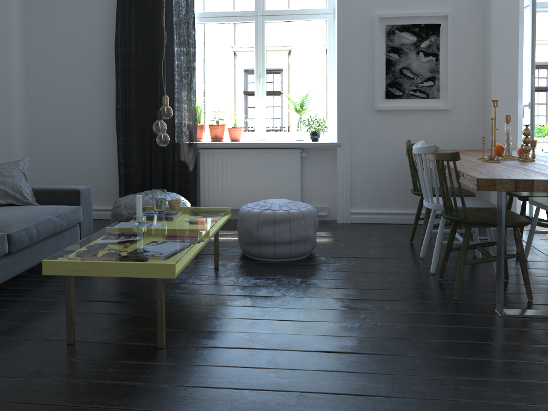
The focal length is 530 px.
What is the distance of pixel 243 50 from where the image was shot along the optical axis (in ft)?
17.9

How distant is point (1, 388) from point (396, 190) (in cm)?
378

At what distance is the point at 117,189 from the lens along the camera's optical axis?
532 cm

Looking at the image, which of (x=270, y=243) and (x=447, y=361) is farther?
(x=270, y=243)

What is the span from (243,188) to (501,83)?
8.32 feet

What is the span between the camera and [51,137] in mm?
5294

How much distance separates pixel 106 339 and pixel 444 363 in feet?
4.91

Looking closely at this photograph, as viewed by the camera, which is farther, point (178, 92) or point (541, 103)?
point (541, 103)

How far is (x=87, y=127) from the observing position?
5.24 meters

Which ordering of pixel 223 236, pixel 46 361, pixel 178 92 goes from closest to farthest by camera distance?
pixel 46 361
pixel 223 236
pixel 178 92

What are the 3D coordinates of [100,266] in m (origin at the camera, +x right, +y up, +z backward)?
(-0.75, -0.26, -2.35)

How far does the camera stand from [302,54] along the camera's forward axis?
5.40m

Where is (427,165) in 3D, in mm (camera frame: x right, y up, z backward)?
(1002, 262, -3496)

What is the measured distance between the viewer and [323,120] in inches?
206

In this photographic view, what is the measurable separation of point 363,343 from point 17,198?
9.12 feet

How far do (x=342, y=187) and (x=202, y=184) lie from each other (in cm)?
136

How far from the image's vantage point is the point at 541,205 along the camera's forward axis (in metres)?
3.54

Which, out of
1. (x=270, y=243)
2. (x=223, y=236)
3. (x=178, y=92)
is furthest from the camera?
(x=178, y=92)

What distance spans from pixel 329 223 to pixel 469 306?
2.25 metres

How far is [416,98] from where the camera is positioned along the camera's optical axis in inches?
193

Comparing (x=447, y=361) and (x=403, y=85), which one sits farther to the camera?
(x=403, y=85)

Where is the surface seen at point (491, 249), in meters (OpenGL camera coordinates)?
(1.38, -0.27, -3.48)

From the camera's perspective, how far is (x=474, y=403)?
2.02 meters
